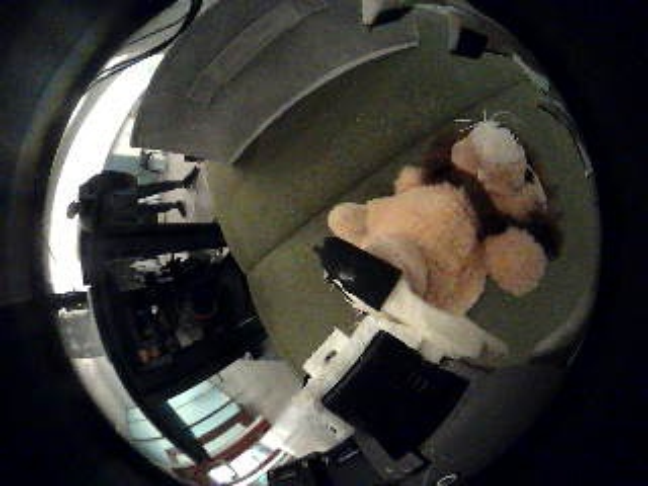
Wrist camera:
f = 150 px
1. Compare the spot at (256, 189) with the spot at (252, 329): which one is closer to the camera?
the spot at (256, 189)
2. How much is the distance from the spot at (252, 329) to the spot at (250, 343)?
0.030m
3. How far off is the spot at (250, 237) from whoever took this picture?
0.211m
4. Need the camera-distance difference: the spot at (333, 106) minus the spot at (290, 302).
-0.049m
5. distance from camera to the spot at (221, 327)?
0.450m
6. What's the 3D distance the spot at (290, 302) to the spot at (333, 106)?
0.236m
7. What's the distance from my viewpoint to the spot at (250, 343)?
0.242m
